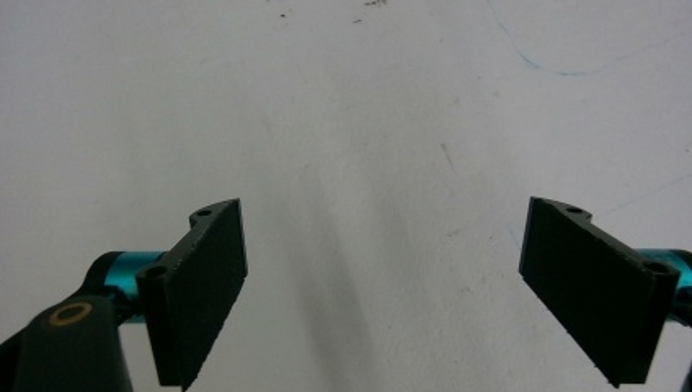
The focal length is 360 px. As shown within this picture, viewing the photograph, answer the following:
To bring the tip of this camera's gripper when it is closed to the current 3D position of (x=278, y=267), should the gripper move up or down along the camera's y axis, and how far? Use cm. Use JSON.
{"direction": "down", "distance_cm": 2.7}

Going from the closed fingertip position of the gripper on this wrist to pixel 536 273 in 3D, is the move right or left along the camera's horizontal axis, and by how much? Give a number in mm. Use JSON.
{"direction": "right", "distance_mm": 43}

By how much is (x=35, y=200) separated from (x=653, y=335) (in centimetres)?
23.3

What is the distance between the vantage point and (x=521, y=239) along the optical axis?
0.18m

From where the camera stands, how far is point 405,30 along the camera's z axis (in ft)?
0.65

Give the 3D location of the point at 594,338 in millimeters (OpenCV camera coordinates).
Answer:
(53, 31, 75)

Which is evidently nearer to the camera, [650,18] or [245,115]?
[245,115]

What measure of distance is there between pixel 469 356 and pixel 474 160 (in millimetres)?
95

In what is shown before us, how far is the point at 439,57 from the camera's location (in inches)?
7.64

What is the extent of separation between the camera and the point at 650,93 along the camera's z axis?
195mm

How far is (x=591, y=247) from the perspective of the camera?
0.250 ft

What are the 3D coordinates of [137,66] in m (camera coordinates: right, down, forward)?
(-0.110, -0.068, 0.186)

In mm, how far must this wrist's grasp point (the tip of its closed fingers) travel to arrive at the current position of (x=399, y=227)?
65

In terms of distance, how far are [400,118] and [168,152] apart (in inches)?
4.69

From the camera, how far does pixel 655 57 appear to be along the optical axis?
19.9 centimetres

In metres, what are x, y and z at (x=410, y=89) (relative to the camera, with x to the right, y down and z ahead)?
(0.035, -0.057, 0.189)

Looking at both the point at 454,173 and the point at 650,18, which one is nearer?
the point at 454,173

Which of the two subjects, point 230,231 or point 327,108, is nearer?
point 230,231

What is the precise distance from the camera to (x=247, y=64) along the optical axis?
0.19 metres

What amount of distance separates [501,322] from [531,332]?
0.048 feet

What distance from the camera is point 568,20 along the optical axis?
0.664 ft

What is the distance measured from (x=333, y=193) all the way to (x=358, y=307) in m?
0.06

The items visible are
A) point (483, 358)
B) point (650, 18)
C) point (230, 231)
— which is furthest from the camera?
point (650, 18)

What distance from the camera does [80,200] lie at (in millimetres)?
171

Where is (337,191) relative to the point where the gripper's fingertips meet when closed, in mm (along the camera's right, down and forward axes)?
(-13, -8, 64)

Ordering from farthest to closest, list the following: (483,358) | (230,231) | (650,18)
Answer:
(650,18), (483,358), (230,231)

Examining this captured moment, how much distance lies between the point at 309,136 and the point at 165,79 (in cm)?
8.2
